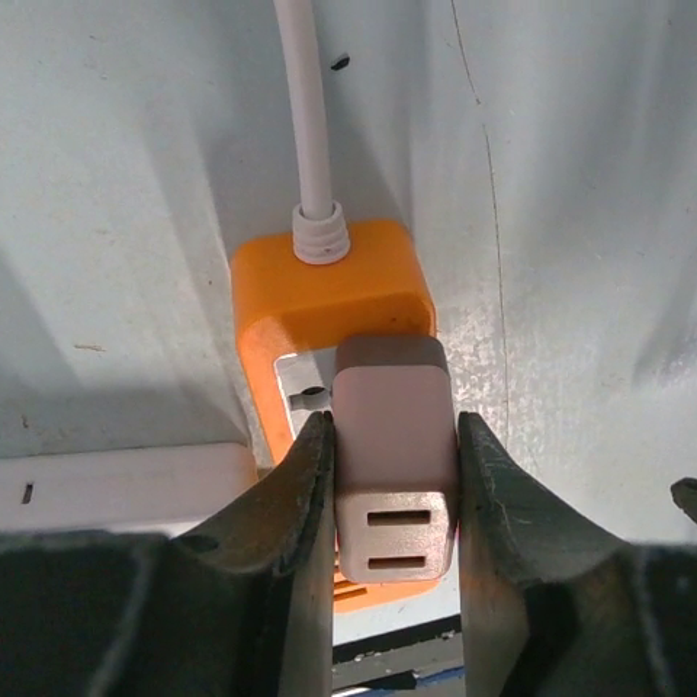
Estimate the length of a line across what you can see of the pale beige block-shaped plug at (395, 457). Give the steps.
True span ≈ 5.2 cm
Edge pixels: (394, 335), (397, 579)
Span in the image = sqrt((397 - 394)^2 + (579 - 335)^2) = 244 px
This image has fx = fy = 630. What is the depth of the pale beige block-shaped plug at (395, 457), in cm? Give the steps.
Depth = focal length * true span / span in the image = 630 * 5.2 / 244 = 13.4 cm
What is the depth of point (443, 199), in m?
0.166
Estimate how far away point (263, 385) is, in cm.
15.3
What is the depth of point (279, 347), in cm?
14.6
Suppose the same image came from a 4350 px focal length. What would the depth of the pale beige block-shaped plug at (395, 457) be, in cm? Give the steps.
Depth = focal length * true span / span in the image = 4350 * 5.2 / 244 = 92.7 cm
